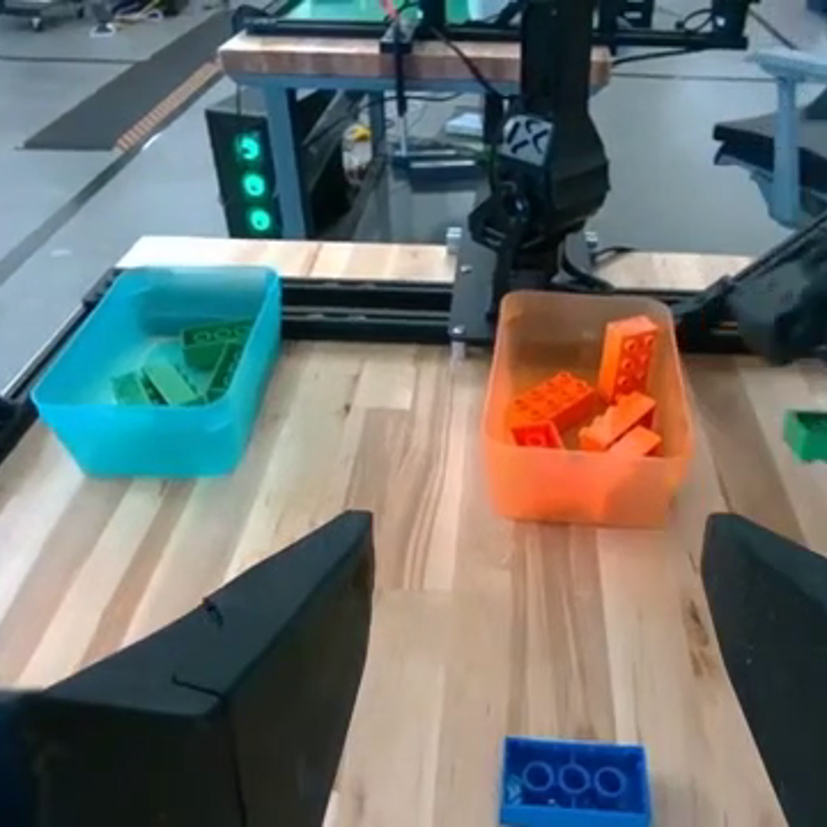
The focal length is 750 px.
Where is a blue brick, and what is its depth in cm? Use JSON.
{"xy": [575, 779], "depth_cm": 33.3}
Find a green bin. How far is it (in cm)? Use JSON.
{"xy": [90, 414], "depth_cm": 46.5}
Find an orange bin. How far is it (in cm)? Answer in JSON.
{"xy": [515, 469], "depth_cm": 44.8}
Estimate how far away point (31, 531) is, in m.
0.46
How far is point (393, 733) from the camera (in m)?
0.37
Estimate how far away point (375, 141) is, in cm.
274.1
